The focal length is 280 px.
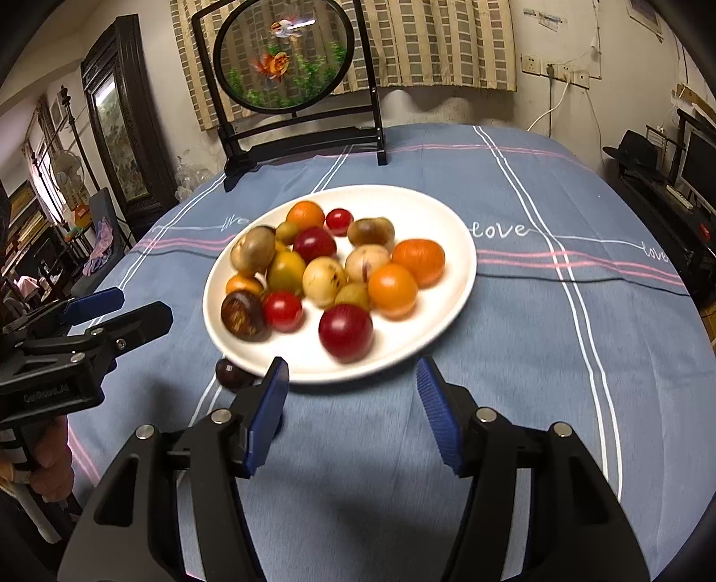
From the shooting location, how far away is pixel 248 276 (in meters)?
0.23

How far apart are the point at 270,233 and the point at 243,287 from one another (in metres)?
0.05

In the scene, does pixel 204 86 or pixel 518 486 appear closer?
pixel 518 486

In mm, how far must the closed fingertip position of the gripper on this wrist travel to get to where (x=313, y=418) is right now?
72

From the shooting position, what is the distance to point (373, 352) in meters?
0.20

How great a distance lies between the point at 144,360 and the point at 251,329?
0.16 metres

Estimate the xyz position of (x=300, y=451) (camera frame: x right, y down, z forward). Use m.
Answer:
(-0.035, 0.105, 0.158)

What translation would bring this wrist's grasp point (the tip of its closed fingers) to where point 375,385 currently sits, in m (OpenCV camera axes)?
(0.013, 0.028, 0.054)

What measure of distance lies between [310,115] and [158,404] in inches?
21.81

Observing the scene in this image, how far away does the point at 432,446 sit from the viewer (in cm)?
14.6

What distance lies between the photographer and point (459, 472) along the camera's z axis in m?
0.06

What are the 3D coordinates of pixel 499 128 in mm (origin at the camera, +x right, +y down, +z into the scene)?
(351, -397, 513)

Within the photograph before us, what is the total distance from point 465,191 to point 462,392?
1.069 ft

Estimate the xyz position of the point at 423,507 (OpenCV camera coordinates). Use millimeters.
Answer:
(40, 124, 120)

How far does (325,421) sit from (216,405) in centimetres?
9.4

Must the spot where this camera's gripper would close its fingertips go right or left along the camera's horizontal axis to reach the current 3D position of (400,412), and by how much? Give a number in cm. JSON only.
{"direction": "right", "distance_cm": 2.9}

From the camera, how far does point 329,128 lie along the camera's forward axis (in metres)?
1.07

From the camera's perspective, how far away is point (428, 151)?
46.2 centimetres

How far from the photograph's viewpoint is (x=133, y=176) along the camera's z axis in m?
1.18

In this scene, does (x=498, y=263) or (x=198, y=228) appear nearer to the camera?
(x=498, y=263)

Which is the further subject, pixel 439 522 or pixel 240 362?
pixel 240 362

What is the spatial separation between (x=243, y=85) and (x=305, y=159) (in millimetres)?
232

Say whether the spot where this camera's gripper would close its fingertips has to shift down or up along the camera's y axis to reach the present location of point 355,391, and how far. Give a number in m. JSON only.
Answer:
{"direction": "down", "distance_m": 0.032}

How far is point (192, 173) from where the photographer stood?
4.253 ft

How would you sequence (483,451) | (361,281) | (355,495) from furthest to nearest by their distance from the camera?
(361,281) → (355,495) → (483,451)

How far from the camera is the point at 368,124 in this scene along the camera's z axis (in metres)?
1.03

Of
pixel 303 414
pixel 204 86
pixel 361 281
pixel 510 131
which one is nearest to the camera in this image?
pixel 303 414
